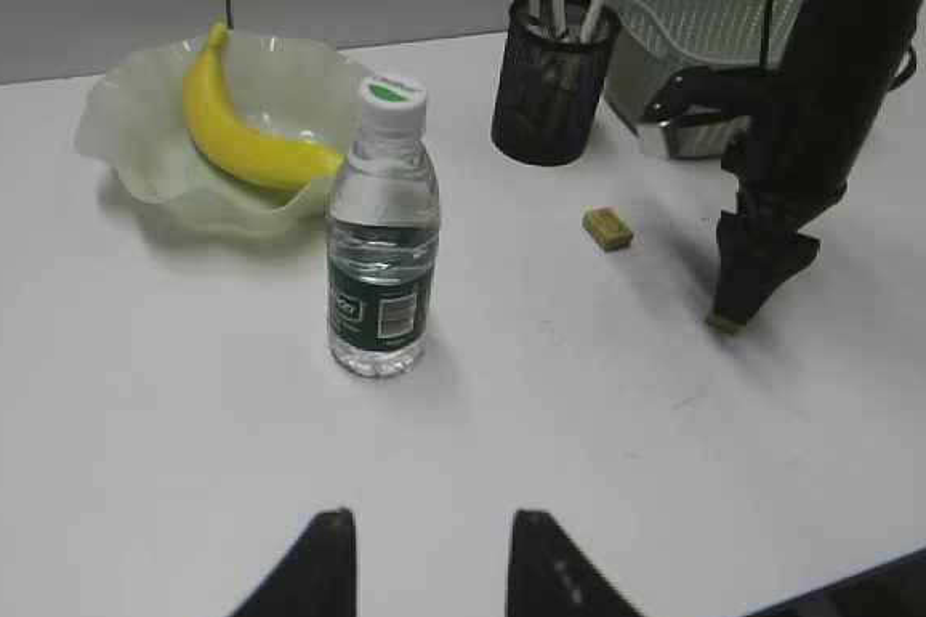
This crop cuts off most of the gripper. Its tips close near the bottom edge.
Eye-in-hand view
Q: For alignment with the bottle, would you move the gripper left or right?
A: left
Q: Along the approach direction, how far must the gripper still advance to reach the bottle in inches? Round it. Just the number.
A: 11
